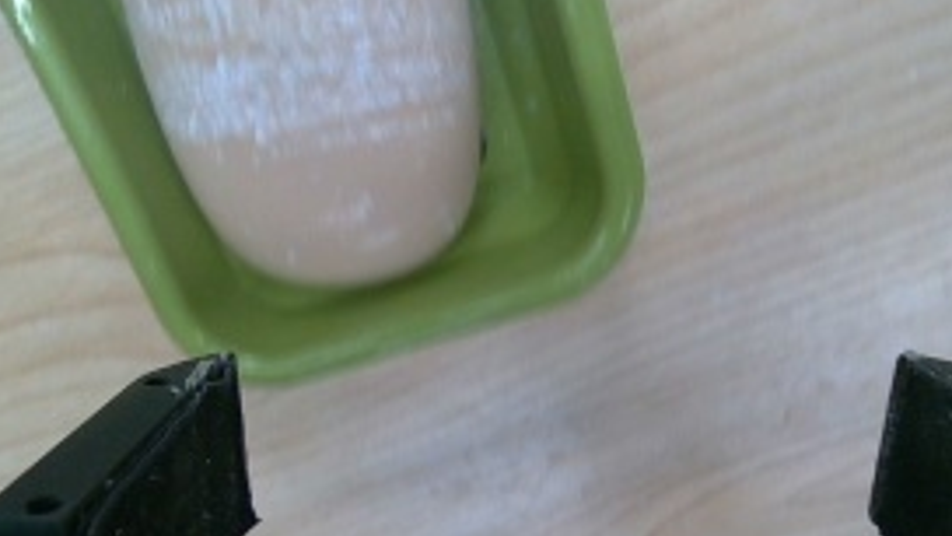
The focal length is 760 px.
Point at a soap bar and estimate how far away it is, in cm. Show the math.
Location: (306, 57)
Edges: (162, 124), (477, 124)
Size in the image = 477 - 162 = 315 px
Actual size ≈ 5.4 cm
Depth = focal length · actual size / size in the image = 760 · 5.4 / 315 = 13.0 cm
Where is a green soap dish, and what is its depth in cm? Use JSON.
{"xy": [540, 239], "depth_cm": 14.8}
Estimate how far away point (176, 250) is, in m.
0.143
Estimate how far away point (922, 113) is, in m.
0.157
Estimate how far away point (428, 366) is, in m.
0.185
